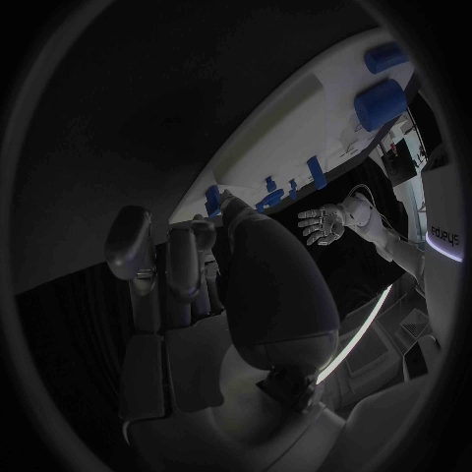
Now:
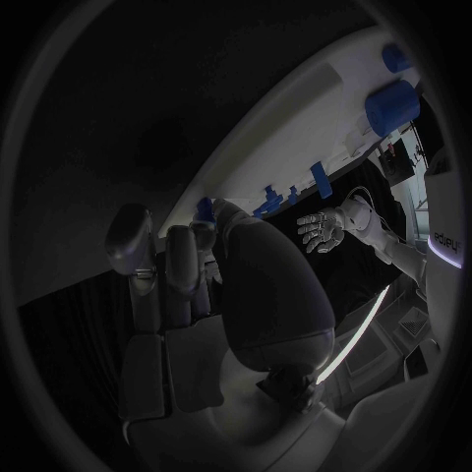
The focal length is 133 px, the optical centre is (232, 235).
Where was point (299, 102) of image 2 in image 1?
[290, 106]
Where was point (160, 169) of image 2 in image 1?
[179, 158]
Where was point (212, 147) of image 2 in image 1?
[222, 141]
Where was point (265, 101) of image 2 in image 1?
[263, 106]
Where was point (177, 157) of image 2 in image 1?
[193, 149]
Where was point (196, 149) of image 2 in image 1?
[208, 143]
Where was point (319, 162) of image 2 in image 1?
[314, 157]
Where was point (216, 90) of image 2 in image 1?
[227, 98]
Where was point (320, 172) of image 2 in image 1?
[315, 166]
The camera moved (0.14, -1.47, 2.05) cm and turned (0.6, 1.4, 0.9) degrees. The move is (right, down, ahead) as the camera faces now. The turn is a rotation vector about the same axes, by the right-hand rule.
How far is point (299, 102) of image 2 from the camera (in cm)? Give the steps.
In image 1: (290, 106)
Lens distortion: too large to triangulate
Estimated depth ~ 5.3 cm
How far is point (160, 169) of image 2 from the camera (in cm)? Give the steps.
In image 1: (179, 158)
Lens distortion: too large to triangulate
Estimated depth ~ 8.2 cm
